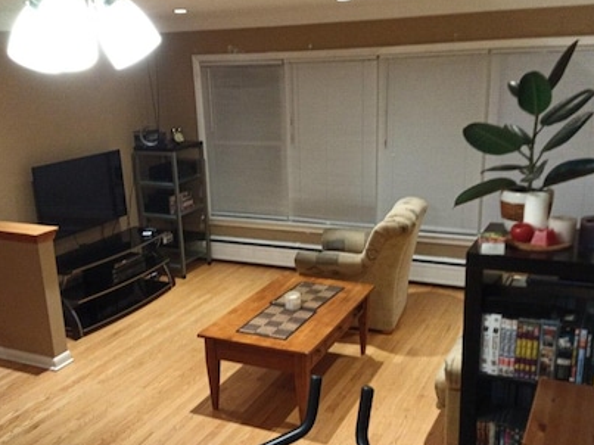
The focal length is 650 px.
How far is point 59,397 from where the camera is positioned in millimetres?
3833

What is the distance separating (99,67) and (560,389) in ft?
16.0

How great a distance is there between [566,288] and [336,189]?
384 cm

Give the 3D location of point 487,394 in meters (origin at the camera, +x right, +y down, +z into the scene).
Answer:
(0.65, 0.59, 2.25)

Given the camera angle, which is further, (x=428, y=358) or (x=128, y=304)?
(x=128, y=304)

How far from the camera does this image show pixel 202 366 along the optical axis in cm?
422

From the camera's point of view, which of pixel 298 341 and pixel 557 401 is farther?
pixel 298 341

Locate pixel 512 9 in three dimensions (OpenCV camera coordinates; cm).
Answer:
(156, -154, 489)

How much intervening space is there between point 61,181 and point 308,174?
7.06 ft

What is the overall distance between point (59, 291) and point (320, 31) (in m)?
3.00

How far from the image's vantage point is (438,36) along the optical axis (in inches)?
203

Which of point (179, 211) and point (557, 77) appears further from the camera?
point (179, 211)

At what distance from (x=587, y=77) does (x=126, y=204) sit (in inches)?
153

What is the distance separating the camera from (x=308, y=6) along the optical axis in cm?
533

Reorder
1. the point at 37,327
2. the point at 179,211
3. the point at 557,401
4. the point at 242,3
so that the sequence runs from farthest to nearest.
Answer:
1. the point at 179,211
2. the point at 242,3
3. the point at 37,327
4. the point at 557,401

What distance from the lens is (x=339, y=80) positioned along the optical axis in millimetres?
5584

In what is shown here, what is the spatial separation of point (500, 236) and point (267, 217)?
4244 millimetres

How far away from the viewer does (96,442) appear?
11.0ft

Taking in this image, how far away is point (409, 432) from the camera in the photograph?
343cm

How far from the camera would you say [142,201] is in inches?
242

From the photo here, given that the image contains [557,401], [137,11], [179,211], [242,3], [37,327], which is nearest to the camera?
[137,11]

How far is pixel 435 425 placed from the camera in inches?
137

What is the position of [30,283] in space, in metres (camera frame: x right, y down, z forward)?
(-1.71, 0.39, 4.07)
